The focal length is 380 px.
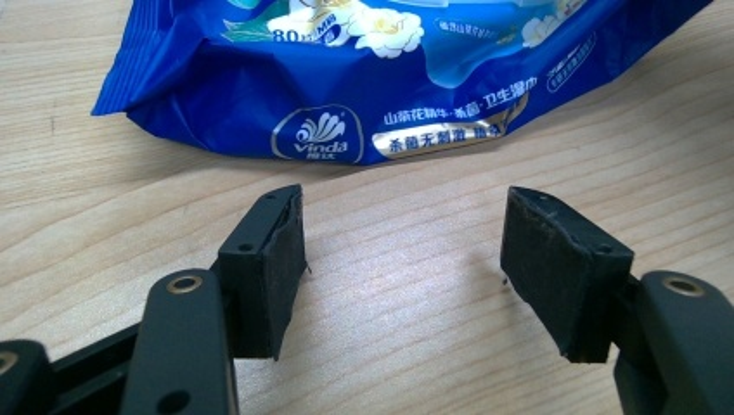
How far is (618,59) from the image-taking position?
0.143 meters

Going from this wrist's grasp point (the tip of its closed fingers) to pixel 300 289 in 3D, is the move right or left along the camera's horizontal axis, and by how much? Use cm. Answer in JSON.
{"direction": "left", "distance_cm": 2.8}

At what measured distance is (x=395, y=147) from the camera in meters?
0.125

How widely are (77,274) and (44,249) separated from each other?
0.015 m

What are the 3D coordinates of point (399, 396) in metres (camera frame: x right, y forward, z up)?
(0.008, 0.093, -0.047)

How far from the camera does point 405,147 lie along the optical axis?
125mm

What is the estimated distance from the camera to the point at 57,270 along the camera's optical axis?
0.108m

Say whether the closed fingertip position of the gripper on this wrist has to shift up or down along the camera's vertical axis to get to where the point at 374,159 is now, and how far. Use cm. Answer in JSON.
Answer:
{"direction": "up", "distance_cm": 2.3}

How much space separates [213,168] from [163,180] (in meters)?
0.017

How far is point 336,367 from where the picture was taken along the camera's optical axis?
3.81 inches

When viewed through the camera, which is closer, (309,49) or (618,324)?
(618,324)

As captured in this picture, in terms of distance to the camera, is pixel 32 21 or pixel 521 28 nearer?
pixel 521 28

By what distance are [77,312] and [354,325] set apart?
7.6 cm

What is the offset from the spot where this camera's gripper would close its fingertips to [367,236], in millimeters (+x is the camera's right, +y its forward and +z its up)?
(-9, 2, -1)

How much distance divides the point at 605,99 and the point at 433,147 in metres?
0.077

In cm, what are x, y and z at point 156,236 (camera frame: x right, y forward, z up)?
(-6.4, 11.4, -0.9)

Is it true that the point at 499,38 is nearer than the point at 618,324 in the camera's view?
No

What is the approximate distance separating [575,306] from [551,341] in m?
0.043

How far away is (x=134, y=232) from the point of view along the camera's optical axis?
11.5 cm

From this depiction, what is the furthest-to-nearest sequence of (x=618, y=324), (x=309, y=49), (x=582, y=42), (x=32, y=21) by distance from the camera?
(x=32, y=21)
(x=582, y=42)
(x=309, y=49)
(x=618, y=324)

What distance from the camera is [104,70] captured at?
0.151 meters

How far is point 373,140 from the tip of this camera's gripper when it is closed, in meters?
0.032

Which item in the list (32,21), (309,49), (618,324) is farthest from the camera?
(32,21)

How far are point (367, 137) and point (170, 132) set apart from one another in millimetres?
63

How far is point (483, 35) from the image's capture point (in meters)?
0.124

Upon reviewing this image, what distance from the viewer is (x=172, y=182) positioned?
12.4 cm

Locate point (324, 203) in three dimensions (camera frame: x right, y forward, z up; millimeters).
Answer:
(-14, 121, 1)
